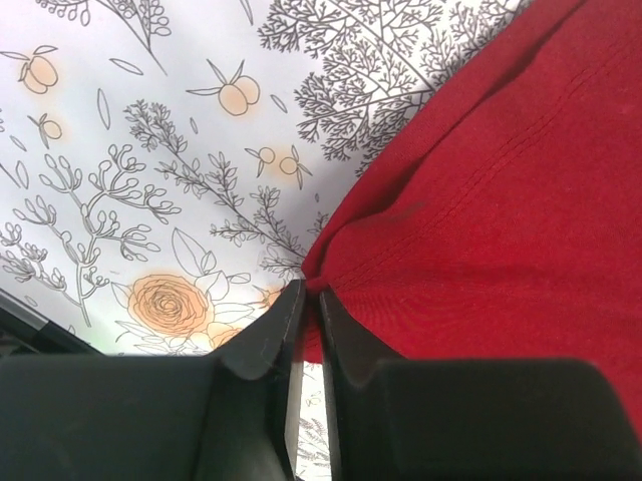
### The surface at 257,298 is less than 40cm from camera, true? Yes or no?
Yes.

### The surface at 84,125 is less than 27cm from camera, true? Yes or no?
Yes.

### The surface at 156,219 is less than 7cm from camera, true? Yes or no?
No.

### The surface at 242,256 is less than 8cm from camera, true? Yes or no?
No.

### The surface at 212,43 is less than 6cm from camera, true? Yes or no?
No.

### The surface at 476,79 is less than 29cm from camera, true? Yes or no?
Yes.

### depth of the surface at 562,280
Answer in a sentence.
It's roughly 16.7cm from the lens.

